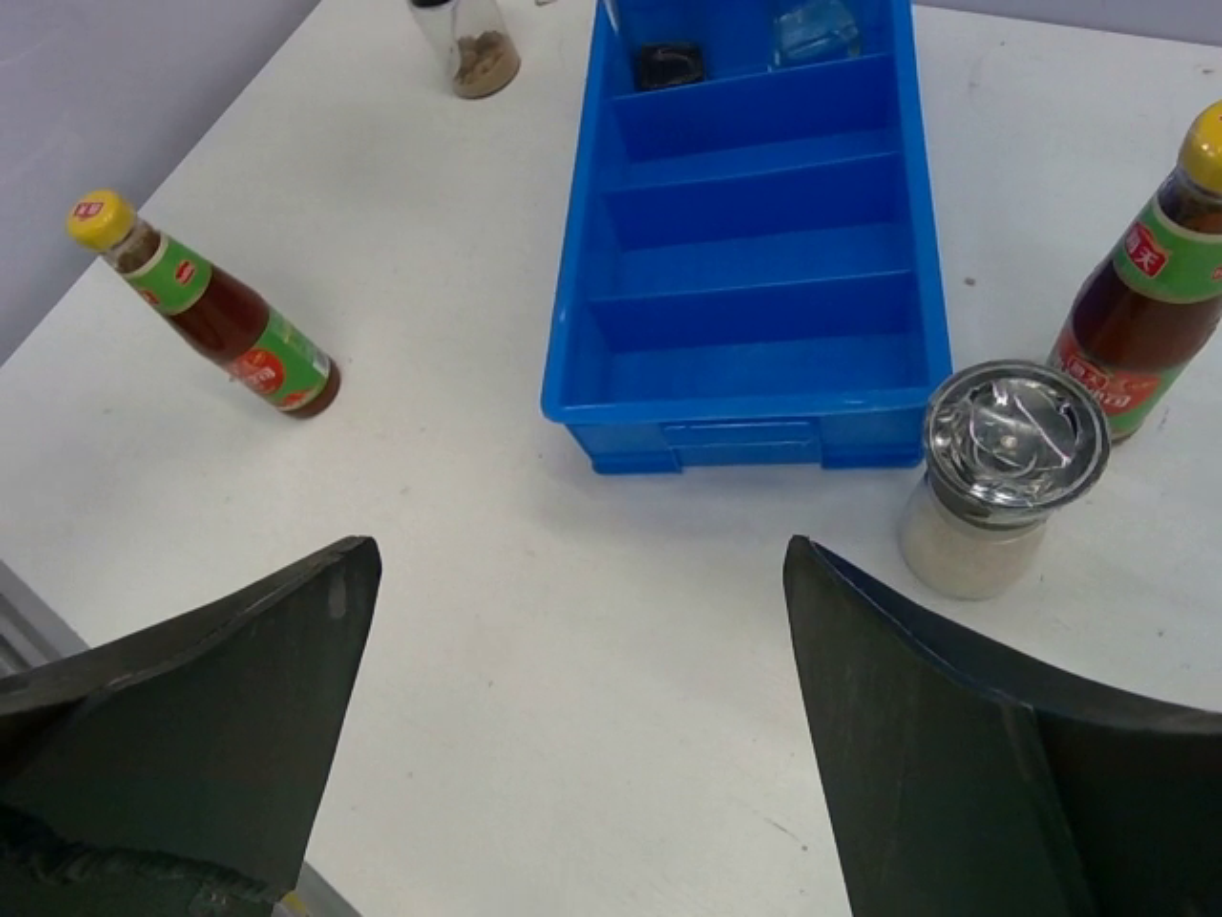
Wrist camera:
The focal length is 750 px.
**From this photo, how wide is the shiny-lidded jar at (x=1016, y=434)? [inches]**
Looks like 2.1 inches.

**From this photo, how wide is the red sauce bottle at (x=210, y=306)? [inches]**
Looks like 1.9 inches.

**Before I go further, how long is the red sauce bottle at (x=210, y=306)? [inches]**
Maybe 7.4 inches.

